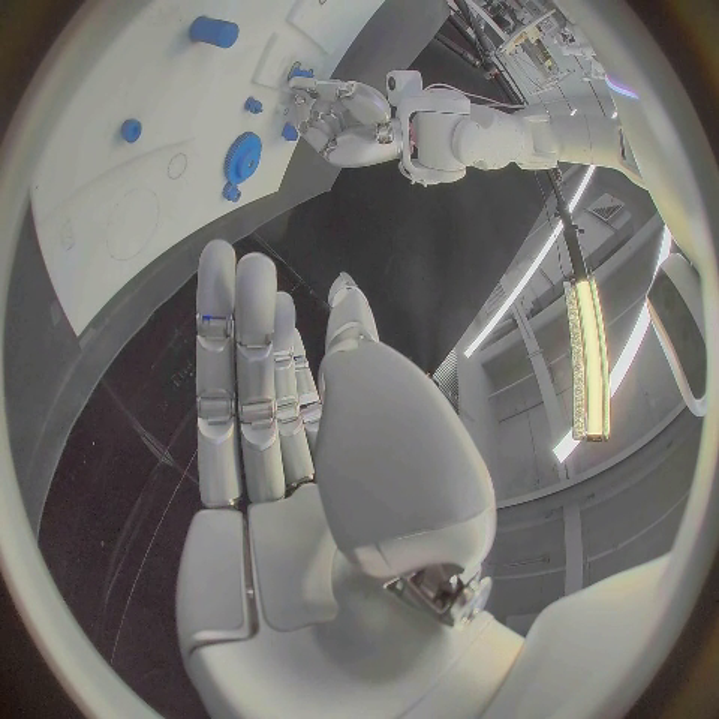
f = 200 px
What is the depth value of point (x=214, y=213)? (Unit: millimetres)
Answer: 221 millimetres
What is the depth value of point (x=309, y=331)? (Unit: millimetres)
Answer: 865 millimetres
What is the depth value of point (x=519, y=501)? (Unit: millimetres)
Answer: 1246 millimetres
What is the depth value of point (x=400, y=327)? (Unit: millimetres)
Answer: 1217 millimetres
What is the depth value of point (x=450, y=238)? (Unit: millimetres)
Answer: 986 millimetres
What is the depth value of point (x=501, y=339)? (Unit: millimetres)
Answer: 2395 millimetres
